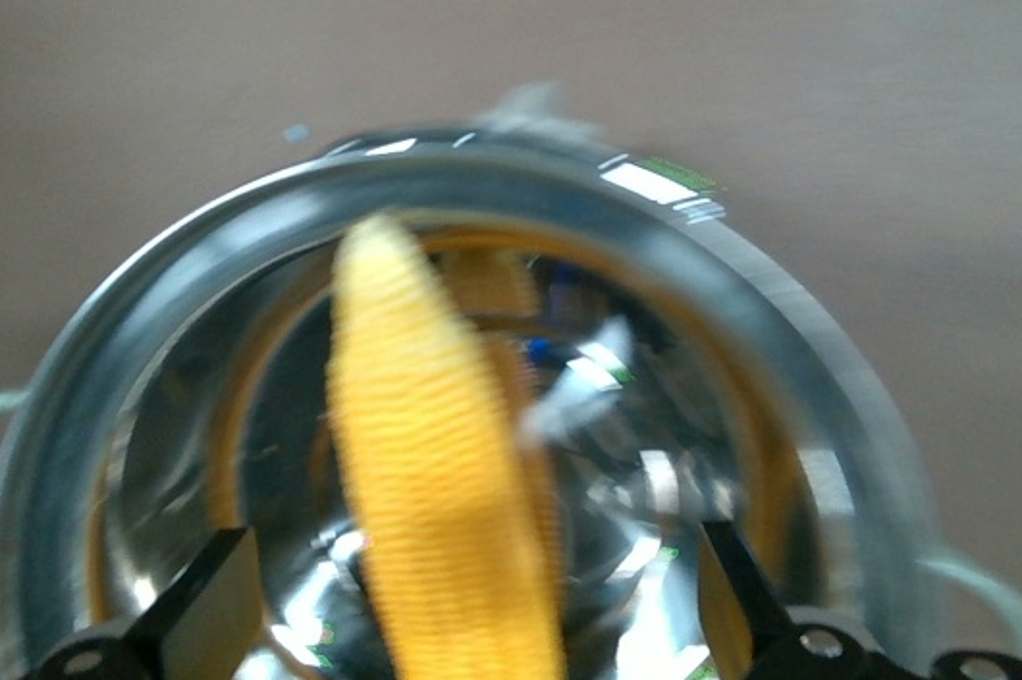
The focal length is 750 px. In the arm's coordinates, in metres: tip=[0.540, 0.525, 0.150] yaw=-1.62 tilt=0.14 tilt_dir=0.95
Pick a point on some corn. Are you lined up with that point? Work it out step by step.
Corn: pixel (440, 494)
Spot straight below the gripper: (499, 496)
Offset right in the image ≈ -0.014 m
Offset up in the image ≈ 0.002 m
Image right, in the arm's axes = (cos(yaw), sin(yaw)) = (cos(-1.62), sin(-1.62)) = (-0.049, -0.999)
Image up, in the arm's axes = (-sin(yaw), cos(yaw)) = (0.999, -0.049)
Move = offset right × image right + offset up × image up = -0.014 × (-0.049, -0.999) + 0.002 × (0.999, -0.049) = (0.003, 0.014) m
Target = tip + move = (0.540, 0.525) + (0.003, 0.014) = (0.543, 0.539) m
Distance to move = √(0.003² + 0.014²) = 0.014 m
Lined up (within 0.02 m)? 0.014 < 0.02, so yes
